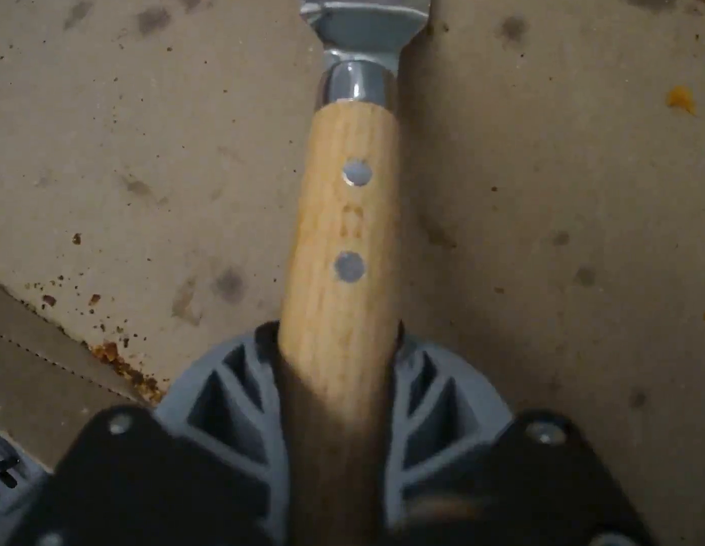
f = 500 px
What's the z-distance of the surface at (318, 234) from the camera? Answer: 100 millimetres.
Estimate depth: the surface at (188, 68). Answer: 162 millimetres.
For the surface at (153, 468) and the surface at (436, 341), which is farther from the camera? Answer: The surface at (436, 341).
